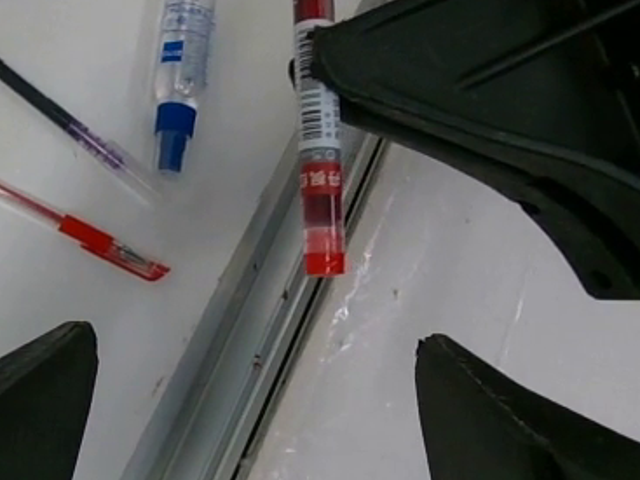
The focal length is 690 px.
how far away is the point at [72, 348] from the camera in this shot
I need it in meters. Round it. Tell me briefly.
The depth of the point at [72, 348] is 0.13 metres.
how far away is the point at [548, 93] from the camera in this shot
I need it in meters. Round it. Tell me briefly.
The depth of the point at [548, 93] is 0.17 metres.
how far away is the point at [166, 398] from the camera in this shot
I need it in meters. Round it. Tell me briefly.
The depth of the point at [166, 398] is 0.39 metres.
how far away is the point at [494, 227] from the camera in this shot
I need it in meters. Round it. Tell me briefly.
The depth of the point at [494, 227] is 0.53 metres.
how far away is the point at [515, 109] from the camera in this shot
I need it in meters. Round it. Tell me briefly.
The depth of the point at [515, 109] is 0.17 metres.
